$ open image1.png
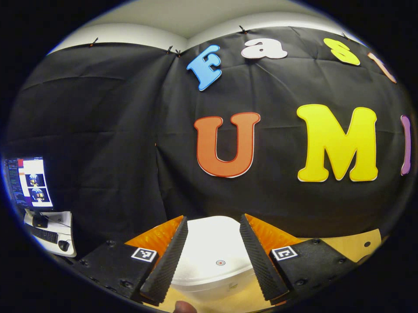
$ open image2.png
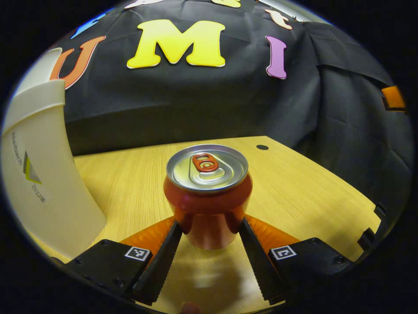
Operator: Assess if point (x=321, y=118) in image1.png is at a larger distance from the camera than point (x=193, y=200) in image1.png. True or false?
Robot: false
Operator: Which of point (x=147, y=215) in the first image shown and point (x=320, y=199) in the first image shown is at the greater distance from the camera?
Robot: point (x=147, y=215) in the first image shown
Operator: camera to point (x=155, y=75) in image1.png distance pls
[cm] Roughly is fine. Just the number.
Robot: 71
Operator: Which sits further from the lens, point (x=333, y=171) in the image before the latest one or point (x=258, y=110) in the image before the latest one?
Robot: point (x=258, y=110) in the image before the latest one
